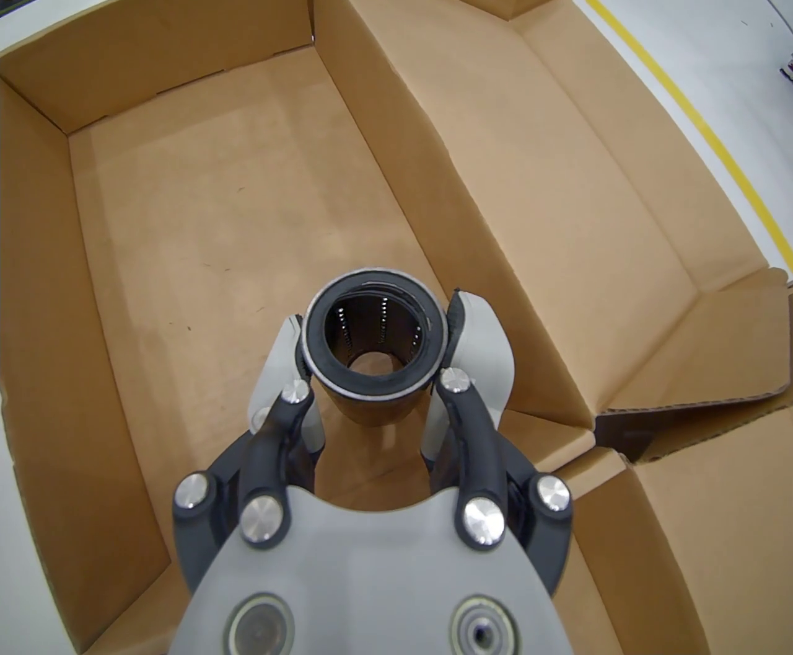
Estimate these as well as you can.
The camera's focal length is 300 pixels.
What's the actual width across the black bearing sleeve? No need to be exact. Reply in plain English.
5 cm, roughly.
